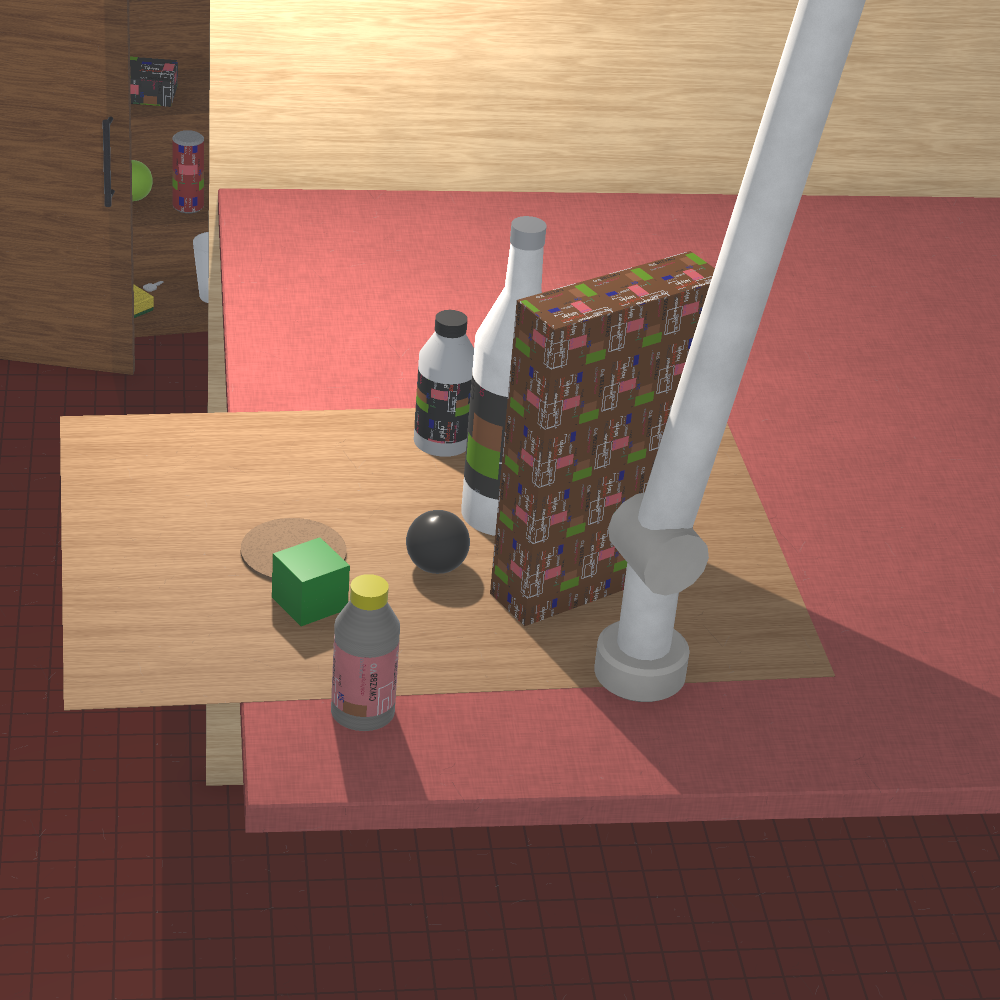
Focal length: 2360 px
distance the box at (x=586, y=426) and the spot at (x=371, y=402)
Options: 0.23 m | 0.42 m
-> 0.42 m
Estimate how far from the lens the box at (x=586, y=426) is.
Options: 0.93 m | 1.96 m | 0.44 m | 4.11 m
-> 1.96 m
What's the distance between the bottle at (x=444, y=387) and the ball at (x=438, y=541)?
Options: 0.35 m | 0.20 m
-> 0.20 m
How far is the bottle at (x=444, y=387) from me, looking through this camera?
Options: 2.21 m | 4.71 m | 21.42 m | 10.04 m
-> 2.21 m
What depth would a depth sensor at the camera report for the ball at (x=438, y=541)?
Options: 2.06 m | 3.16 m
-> 2.06 m
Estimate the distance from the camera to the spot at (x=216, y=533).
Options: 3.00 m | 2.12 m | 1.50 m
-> 2.12 m
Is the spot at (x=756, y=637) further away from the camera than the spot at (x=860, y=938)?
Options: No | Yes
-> No
